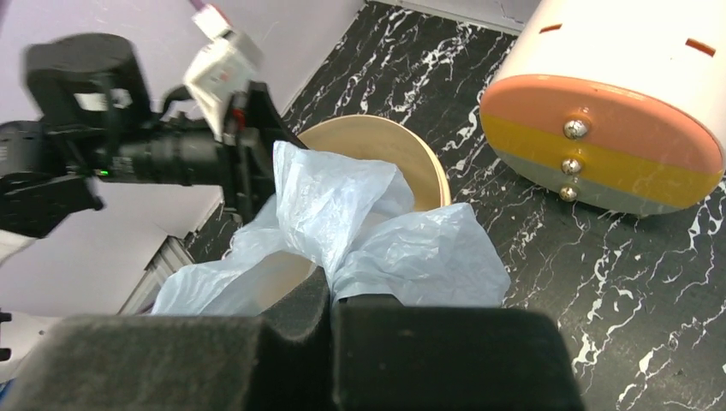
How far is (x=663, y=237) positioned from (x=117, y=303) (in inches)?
40.27

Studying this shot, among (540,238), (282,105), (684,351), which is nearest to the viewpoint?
(684,351)

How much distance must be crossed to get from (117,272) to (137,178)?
2.043 feet

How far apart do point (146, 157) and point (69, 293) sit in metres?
0.654

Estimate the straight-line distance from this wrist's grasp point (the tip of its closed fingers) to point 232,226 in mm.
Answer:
688

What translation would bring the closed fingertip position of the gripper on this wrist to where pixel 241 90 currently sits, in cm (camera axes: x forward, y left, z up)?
(14.3, 8.8, 11.1)

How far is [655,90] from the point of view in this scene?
0.921 feet

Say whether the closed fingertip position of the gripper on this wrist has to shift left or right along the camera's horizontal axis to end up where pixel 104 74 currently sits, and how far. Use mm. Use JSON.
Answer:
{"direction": "left", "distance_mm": 170}

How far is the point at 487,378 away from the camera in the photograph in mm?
30

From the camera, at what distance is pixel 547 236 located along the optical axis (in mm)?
511

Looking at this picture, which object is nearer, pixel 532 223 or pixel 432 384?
pixel 432 384

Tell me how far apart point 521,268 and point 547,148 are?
181mm

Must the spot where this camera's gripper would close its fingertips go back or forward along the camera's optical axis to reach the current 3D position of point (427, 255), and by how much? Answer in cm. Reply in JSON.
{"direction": "back", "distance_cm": 3.1}

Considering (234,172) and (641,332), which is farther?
(641,332)

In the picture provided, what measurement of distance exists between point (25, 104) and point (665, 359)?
0.930 meters

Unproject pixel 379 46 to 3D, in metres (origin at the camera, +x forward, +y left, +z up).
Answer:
(0.776, -0.034, 0.341)

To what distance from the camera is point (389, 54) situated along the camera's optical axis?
757mm

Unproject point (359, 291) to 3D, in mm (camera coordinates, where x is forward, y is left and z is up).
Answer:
(95, 1, -21)

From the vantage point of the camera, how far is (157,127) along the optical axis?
30.5 cm

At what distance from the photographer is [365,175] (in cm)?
13.5

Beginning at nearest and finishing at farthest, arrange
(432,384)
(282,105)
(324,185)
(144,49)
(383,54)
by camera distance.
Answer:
1. (432,384)
2. (324,185)
3. (144,49)
4. (383,54)
5. (282,105)

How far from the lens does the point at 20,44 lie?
52.6cm

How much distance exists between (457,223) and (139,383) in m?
0.109

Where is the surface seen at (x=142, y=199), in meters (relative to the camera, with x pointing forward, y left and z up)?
(0.766, 0.460, 0.020)

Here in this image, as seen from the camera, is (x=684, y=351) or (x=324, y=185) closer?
(x=324, y=185)

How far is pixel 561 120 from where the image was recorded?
0.352 m

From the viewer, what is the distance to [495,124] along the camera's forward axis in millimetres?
430
